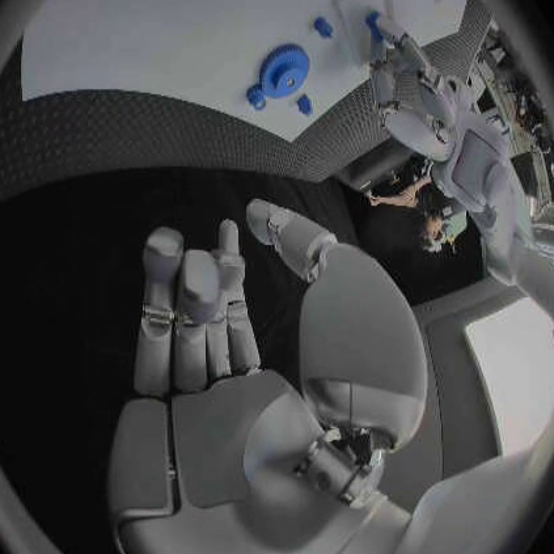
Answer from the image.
**Would the spot at pixel 197,104 be farther from the viewpoint than the spot at pixel 279,100?
a. No
b. Yes**
a. No

**When you look at this picture and think about how far things are from the camera, which would you say is nearer, the spot at pixel 290,153 or the spot at pixel 283,104?
a. the spot at pixel 290,153
b. the spot at pixel 283,104**
b. the spot at pixel 283,104

**Please report the distance between the lens and the spot at pixel 390,164.
a. 0.829 m
b. 1.256 m**
b. 1.256 m

**Give the depth of the spot at pixel 262,160 relative to the camera.
a. 0.348 m
b. 0.174 m
c. 0.087 m**
a. 0.348 m

**Find the distance between the spot at pixel 328,77 and the camera.
a. 0.185 m
b. 0.347 m
c. 0.653 m
d. 0.098 m**
a. 0.185 m

